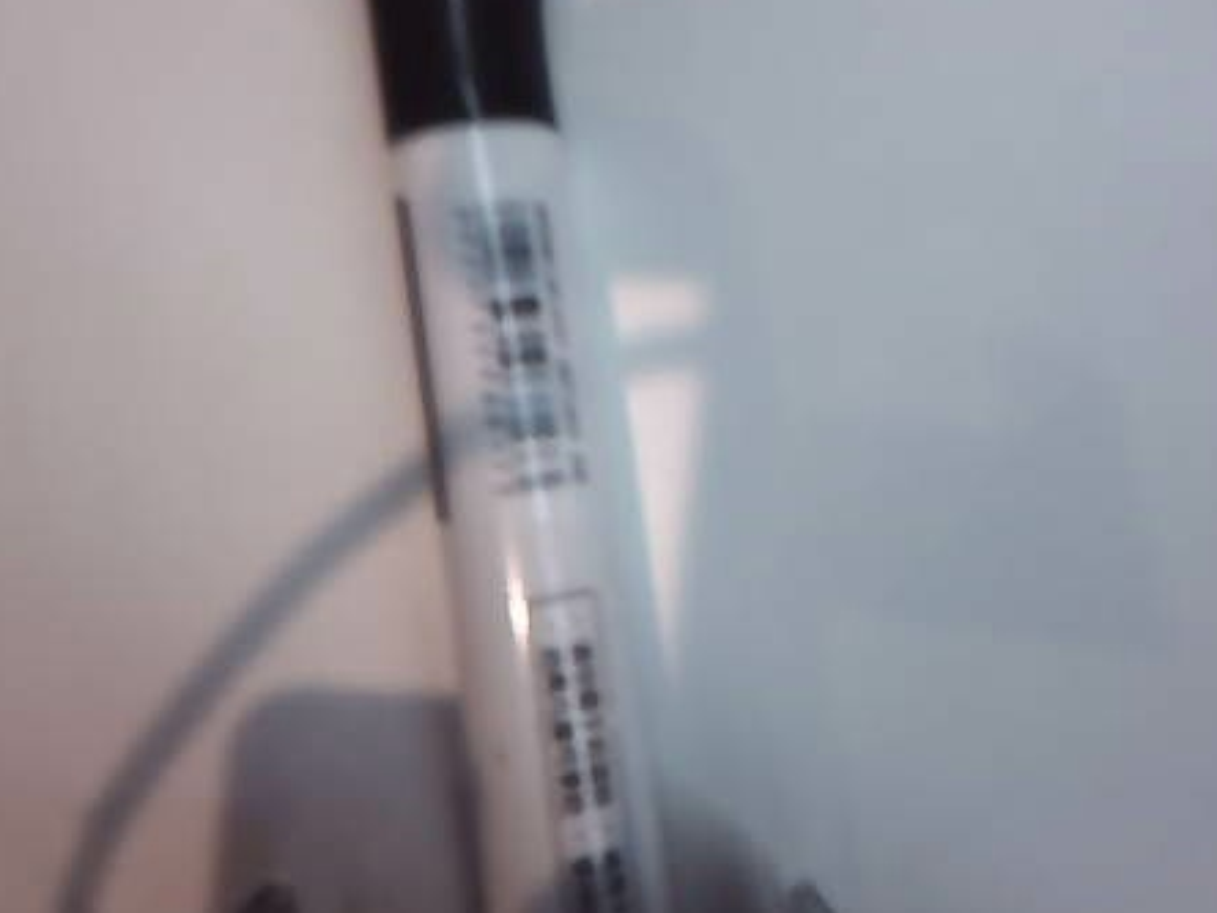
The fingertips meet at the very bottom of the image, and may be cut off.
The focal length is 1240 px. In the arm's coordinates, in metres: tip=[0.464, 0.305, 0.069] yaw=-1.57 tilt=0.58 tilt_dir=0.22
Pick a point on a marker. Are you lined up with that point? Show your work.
Marker: at (505, 456)
Spot straight below the gripper: (543, 880)
Offset right in the image ≈ -0.004 m
Offset up in the image ≈ 0.033 m
Image right, in the arm's axes = (cos(yaw), sin(yaw)) = (cos(-1.57), sin(-1.57)) = (0.001, -1.000)
Image up, in the arm's axes = (-sin(yaw), cos(yaw)) = (1.000, 0.001)
Move = offset right × image right + offset up × image up = -0.004 × (0.001, -1.000) + 0.033 × (1.000, 0.001) = (0.033, 0.004) m
Target = tip + move = (0.464, 0.305) + (0.033, 0.004) = (0.497, 0.309) m
Distance to move = √(0.033² + 0.004²) = 0.033 m
Lined up (within 0.02 m)? 0.033 ≥ 0.02, so no
